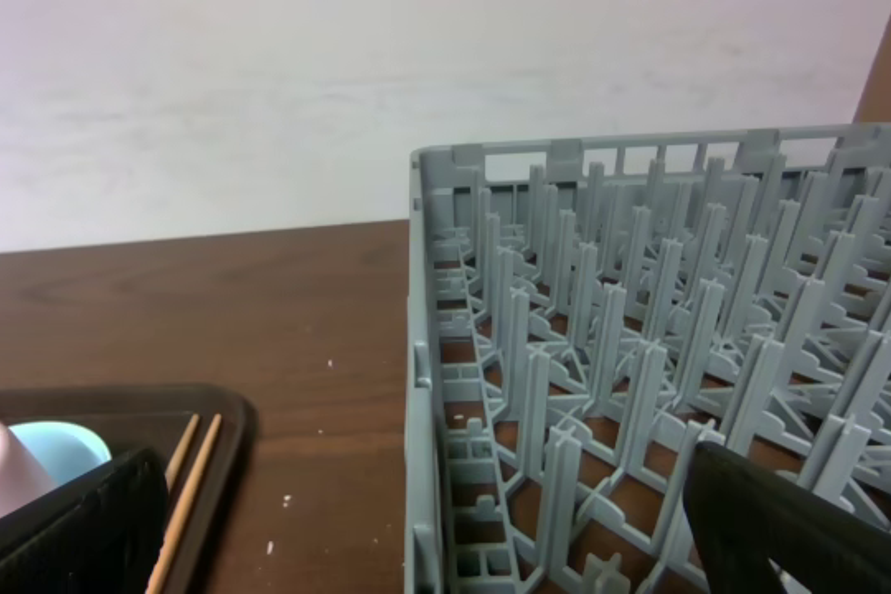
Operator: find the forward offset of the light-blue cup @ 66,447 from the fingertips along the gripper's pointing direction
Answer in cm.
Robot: 14.3 centimeters.
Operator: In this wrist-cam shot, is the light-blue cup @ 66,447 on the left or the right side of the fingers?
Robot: Left.
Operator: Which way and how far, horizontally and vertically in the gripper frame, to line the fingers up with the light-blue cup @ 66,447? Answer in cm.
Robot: Left: 17.9 centimeters, down: 11.4 centimeters.
